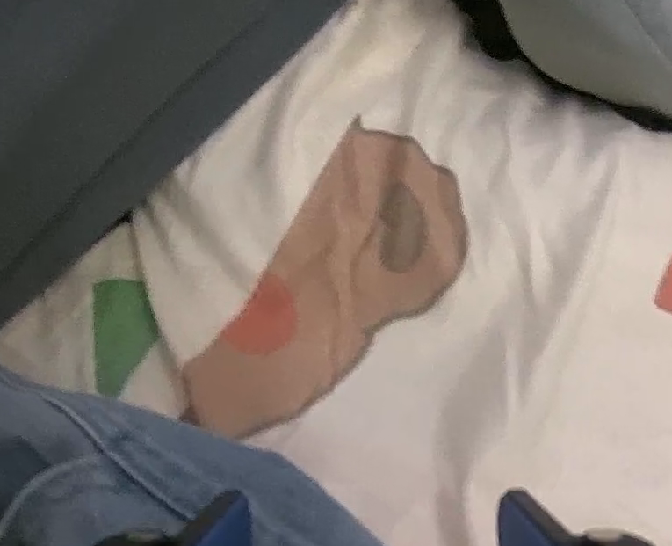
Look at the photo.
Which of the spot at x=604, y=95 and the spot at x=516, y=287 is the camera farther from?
the spot at x=604, y=95
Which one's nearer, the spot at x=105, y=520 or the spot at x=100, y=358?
the spot at x=105, y=520
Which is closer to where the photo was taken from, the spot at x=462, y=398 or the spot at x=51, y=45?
the spot at x=51, y=45
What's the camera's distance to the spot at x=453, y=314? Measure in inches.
about 9.5 inches
